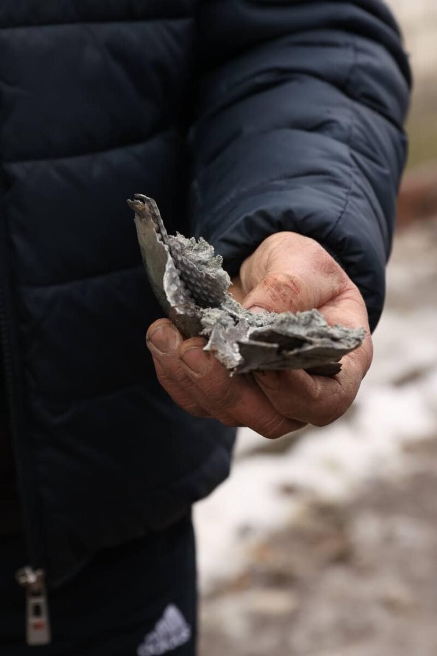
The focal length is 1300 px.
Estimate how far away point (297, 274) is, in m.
0.637
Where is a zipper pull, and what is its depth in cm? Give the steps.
Location: (35, 606)
Opposite edges: (29, 567), (40, 644)
Span in the image = √((40 - 29)² + (644 - 567)²) = 78 px
Real span ≈ 4.8 cm
Depth = focal length × real span / span in the image = 1300 × 4.8 / 78 = 80.0 cm
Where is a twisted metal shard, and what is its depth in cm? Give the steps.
Location: (224, 315)
Opposite edges: (128, 203), (332, 374)
Span in the image = √((332 - 128)² + (374 - 203)²) = 266 px
Real span ≈ 12.9 cm
Depth = focal length × real span / span in the image = 1300 × 12.9 / 266 = 63.0 cm
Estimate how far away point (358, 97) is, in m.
0.801
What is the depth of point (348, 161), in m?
0.743
